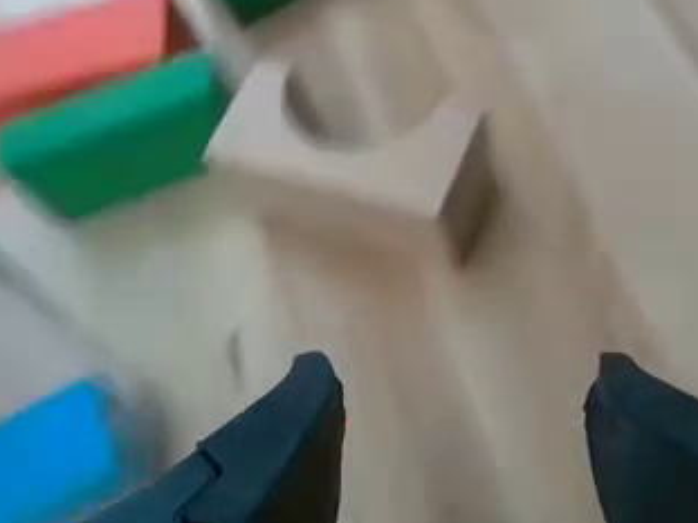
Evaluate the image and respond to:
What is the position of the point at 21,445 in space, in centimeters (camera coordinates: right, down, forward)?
(-7.2, 4.1, 16.4)

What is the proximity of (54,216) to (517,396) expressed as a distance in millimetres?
136

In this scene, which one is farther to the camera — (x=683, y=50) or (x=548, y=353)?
(x=683, y=50)

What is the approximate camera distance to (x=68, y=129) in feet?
0.623

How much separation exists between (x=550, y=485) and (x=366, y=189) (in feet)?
0.243

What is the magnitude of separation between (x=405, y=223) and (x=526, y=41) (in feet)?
0.253

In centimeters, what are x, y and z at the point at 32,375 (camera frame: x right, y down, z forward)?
(-8.2, 3.0, 19.3)

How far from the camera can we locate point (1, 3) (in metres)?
0.268

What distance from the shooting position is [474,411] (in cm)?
16.0

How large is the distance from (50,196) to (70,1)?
0.094 meters

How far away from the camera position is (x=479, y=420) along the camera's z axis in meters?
0.159

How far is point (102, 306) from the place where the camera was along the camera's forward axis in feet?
0.649

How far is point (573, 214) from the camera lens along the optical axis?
17.6 centimetres

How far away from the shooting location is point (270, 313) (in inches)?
7.26

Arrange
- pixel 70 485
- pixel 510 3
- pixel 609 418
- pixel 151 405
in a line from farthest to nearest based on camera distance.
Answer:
pixel 510 3 → pixel 151 405 → pixel 70 485 → pixel 609 418

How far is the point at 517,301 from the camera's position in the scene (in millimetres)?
169

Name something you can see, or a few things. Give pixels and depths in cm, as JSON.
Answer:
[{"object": "green bar", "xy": [113, 135], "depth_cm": 18.9}, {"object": "tan arch block", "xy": [355, 160], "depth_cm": 16.3}, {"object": "red bar", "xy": [68, 50], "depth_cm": 20.2}]

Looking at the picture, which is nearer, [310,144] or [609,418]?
[609,418]
